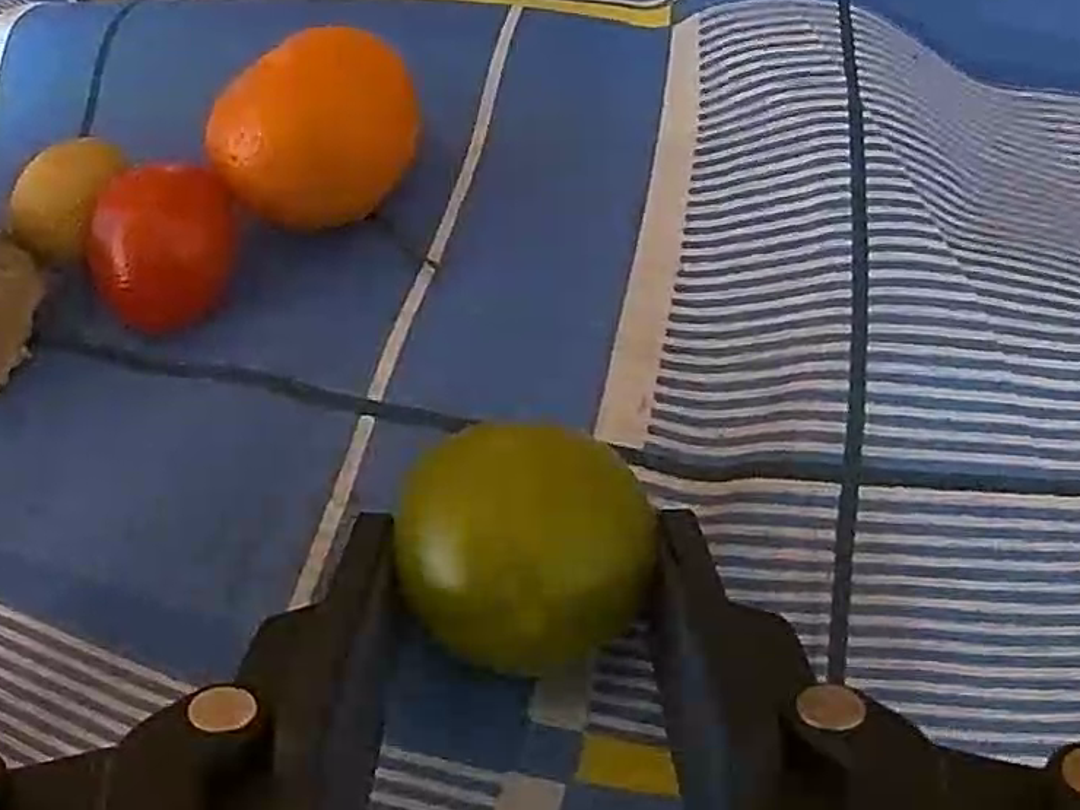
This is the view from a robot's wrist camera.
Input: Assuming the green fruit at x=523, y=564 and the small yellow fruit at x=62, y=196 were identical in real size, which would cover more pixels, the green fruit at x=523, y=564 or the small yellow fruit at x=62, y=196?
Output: the green fruit
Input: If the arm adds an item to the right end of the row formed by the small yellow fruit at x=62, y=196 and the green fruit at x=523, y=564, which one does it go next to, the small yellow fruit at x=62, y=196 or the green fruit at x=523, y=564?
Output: the green fruit
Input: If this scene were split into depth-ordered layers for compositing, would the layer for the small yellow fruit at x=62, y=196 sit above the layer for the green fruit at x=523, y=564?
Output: no
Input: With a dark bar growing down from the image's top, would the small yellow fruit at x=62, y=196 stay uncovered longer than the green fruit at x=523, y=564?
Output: no
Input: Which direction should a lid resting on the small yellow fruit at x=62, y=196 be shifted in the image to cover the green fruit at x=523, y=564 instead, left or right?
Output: right
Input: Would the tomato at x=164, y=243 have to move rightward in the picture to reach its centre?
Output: yes
